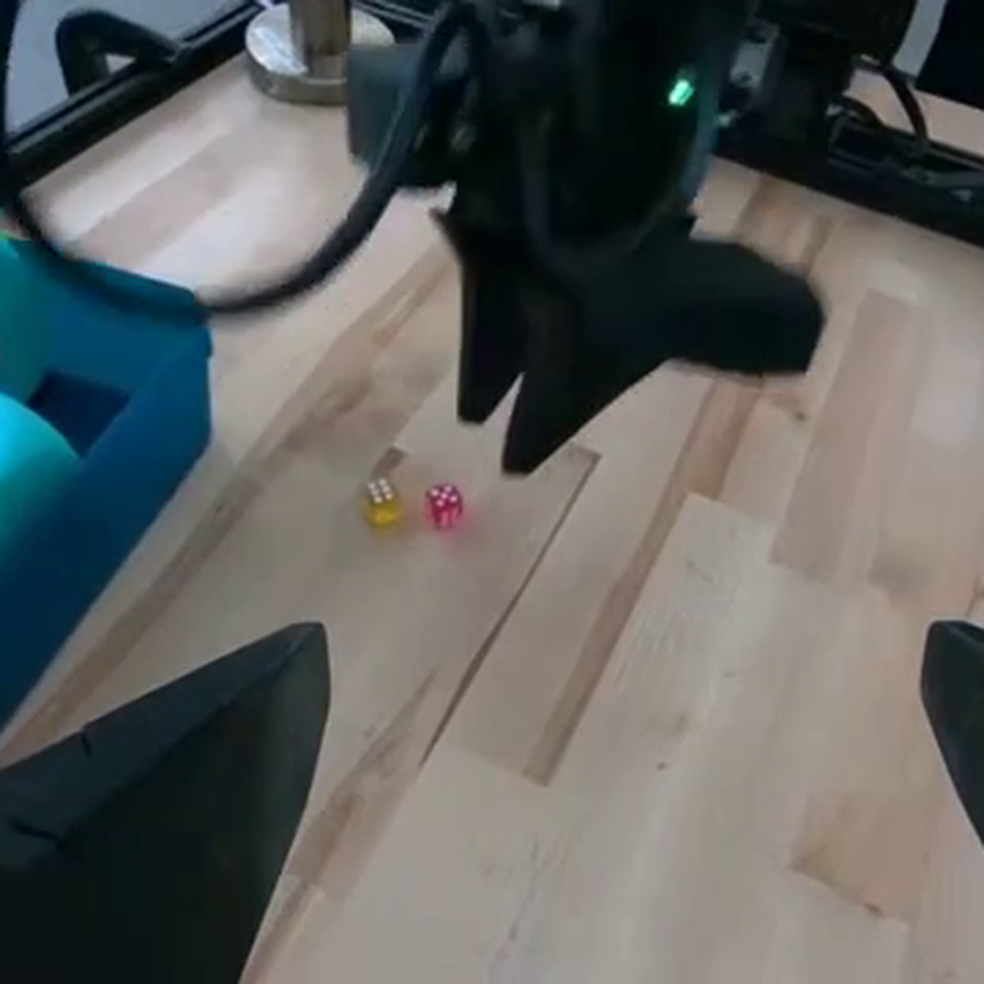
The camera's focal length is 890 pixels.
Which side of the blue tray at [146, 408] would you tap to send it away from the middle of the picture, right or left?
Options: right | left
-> right
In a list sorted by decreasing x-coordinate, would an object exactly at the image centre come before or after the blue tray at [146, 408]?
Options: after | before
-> before
